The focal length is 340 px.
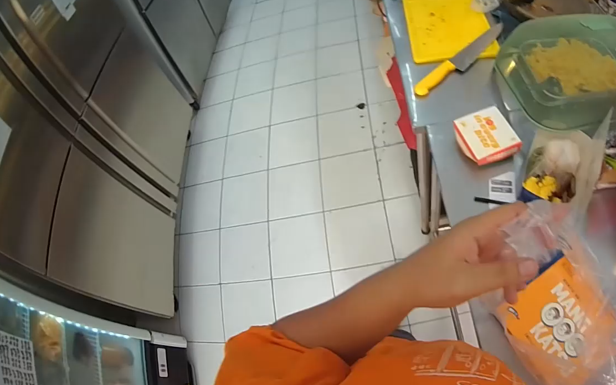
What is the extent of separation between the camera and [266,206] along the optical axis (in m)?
1.820

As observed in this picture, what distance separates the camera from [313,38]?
233.0 cm

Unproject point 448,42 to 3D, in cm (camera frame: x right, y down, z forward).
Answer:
(36.4, -40.8, 79.6)

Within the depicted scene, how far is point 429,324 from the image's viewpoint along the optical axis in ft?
4.253

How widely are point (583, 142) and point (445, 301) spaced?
0.578 meters

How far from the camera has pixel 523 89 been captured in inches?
26.36

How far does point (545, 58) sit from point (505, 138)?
11.69 inches

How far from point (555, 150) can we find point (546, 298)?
30.2cm

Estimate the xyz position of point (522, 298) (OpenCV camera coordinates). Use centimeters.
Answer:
(34.7, 19.6, 47.6)

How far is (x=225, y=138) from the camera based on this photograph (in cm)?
215.1

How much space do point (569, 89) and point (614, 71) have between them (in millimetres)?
157

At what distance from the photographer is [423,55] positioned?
0.814m

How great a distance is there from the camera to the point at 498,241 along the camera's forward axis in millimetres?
224

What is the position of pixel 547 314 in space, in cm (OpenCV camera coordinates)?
(37.6, 22.4, 44.1)

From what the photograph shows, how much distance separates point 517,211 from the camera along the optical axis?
8.48 inches

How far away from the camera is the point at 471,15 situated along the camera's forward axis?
82.1 cm

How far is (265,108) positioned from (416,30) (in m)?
1.399
